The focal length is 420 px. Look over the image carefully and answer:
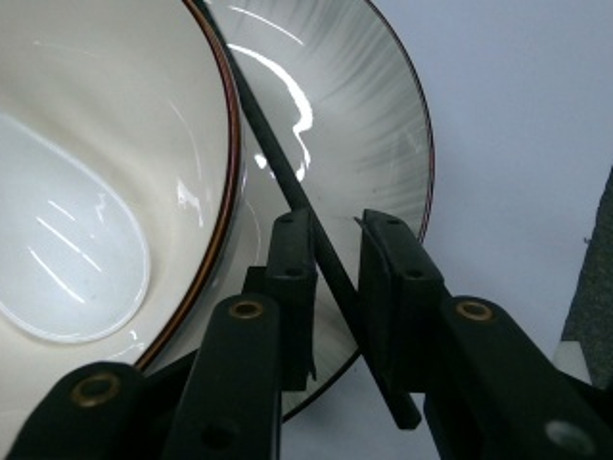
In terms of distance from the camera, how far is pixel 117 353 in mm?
118

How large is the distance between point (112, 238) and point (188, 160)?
0.032 metres

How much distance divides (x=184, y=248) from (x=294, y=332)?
6.2 centimetres

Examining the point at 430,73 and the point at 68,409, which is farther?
the point at 430,73

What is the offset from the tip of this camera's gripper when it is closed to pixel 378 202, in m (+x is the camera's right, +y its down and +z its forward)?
(0.016, -0.015, 0.020)

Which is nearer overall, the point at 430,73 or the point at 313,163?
the point at 313,163

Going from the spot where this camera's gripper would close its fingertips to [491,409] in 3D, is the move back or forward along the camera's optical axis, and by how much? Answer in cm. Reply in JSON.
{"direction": "back", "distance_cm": 6.0}

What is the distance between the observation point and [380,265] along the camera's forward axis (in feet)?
0.272

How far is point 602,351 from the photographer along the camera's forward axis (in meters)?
0.776

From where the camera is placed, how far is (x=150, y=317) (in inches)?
4.76

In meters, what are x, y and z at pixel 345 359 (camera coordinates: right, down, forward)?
(0.012, 0.040, 0.129)

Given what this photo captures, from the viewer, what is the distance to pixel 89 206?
11.3 cm

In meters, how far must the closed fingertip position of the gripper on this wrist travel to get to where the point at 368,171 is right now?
0.037

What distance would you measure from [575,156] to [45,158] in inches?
7.12

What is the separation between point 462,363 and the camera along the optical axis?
61mm

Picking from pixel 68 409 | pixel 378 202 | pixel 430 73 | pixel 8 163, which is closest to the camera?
pixel 68 409

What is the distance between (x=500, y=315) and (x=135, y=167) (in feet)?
0.364

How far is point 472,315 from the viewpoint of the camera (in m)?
0.070

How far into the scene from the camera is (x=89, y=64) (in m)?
0.118

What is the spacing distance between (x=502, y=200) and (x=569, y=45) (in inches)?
3.09

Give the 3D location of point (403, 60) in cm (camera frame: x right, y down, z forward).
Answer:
(3.0, -5.3, 13.0)

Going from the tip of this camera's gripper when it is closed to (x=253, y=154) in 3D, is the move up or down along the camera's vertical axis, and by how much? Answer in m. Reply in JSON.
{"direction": "up", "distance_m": 0.032}

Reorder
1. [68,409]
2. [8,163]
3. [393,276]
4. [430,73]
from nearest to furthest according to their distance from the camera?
[68,409] < [393,276] < [8,163] < [430,73]

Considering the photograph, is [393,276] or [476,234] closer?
[393,276]

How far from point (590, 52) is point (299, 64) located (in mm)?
124

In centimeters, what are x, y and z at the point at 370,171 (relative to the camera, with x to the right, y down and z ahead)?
(2.1, -1.9, 13.5)

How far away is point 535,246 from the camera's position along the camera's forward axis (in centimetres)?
15.1
